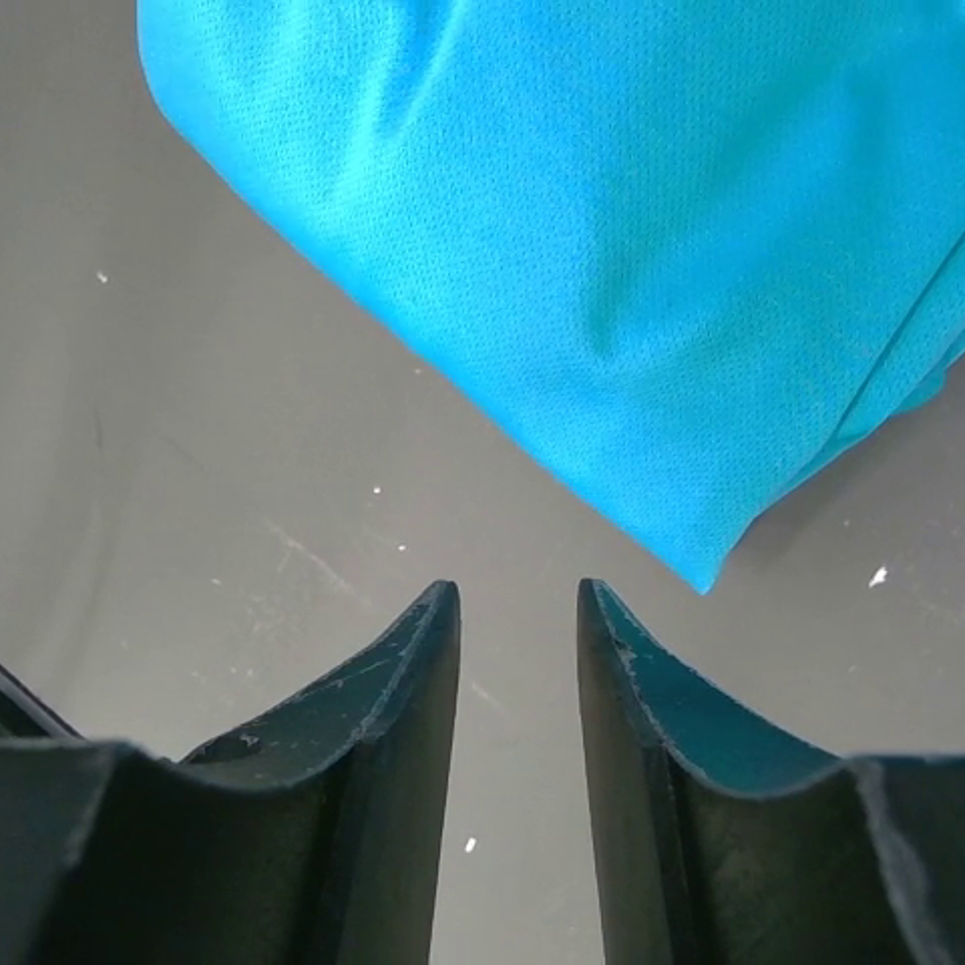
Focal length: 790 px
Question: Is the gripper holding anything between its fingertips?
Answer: No

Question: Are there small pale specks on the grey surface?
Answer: Yes

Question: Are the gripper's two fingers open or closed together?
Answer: Open

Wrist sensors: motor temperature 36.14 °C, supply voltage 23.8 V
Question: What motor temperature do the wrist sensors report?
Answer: 36.14 °C

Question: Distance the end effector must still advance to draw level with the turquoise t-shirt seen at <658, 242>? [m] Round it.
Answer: around 0.06 m

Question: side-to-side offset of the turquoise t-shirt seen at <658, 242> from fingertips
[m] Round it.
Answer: right by 0.03 m

